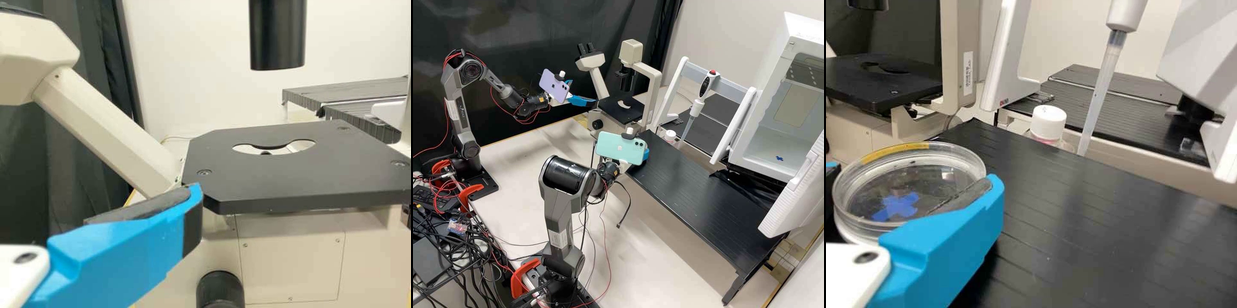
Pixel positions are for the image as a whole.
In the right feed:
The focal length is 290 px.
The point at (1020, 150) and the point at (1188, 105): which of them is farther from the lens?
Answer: It's the point at (1188, 105).
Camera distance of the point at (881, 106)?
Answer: I'd say 31.5 centimeters.
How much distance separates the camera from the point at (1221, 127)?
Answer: Close to 30.9 centimeters.
